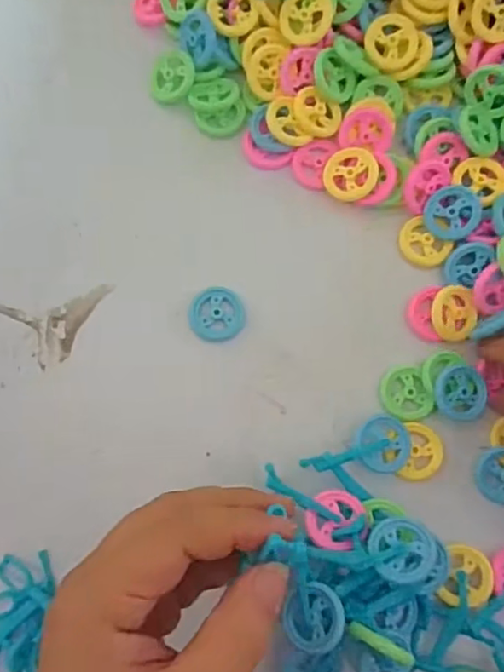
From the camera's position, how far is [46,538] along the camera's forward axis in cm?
30.8

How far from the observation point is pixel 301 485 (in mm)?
317

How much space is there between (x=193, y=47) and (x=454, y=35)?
0.488 feet

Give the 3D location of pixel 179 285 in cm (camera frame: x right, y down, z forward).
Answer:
(-4.1, -2.9, 34.9)

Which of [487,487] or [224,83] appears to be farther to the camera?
[224,83]

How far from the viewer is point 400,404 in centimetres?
32.7

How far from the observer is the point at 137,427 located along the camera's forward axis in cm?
32.7

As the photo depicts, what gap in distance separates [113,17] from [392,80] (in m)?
0.173

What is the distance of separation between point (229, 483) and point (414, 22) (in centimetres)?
27.5

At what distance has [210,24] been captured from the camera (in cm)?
34.8

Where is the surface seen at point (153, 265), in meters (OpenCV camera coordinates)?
(-0.057, -0.040, 0.350)

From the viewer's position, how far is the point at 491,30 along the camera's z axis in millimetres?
348

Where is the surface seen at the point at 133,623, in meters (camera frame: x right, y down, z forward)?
(-0.041, 0.099, 0.207)

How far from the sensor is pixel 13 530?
0.308 metres

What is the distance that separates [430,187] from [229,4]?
15.5cm

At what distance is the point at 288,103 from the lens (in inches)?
13.81

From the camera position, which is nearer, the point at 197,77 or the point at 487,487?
the point at 487,487

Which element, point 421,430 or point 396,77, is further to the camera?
point 396,77

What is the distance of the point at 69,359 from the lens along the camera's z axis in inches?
13.06

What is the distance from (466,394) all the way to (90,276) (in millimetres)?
214
